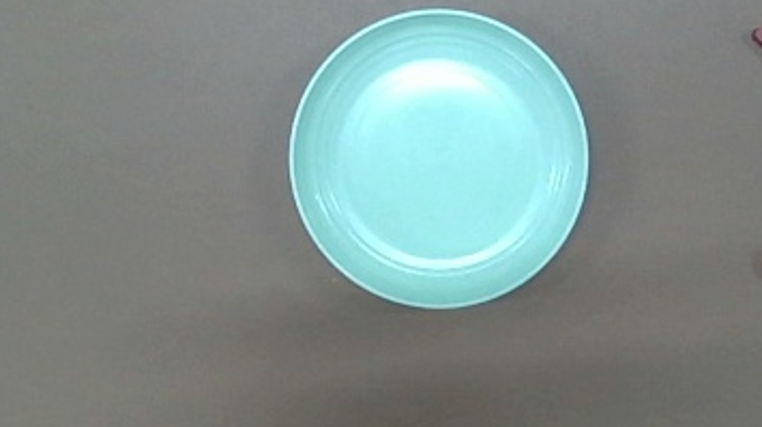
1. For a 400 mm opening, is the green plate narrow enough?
yes
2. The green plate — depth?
approx. 567 mm
